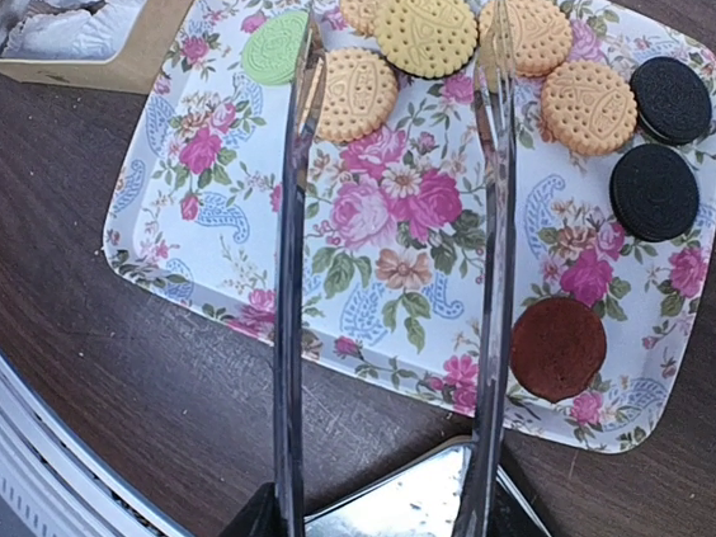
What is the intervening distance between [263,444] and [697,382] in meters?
0.226

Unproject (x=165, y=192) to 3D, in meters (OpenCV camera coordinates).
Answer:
(-0.105, -0.041, 0.217)

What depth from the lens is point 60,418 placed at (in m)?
0.234

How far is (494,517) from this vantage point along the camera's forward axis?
72 millimetres

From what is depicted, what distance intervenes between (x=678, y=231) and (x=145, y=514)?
335mm

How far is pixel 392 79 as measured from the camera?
0.606 feet

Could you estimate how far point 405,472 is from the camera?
183mm

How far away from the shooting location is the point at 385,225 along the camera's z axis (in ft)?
0.636

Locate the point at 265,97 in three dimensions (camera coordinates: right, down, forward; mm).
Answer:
(-48, -88, 207)

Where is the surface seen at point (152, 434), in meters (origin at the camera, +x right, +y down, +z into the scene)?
(-0.120, 0.096, 0.219)

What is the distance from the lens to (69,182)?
0.778 feet

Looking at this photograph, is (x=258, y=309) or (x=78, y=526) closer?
(x=258, y=309)

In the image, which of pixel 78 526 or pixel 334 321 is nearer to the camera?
pixel 334 321

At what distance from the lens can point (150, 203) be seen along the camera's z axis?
21.9cm

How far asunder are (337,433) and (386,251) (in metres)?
0.090

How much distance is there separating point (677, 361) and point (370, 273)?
0.489ft

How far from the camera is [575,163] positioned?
7.04 inches

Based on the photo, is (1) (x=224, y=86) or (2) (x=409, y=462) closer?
(2) (x=409, y=462)

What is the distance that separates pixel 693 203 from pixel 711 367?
8.5 centimetres

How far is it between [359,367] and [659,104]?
188mm

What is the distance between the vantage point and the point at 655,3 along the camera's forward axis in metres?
0.173
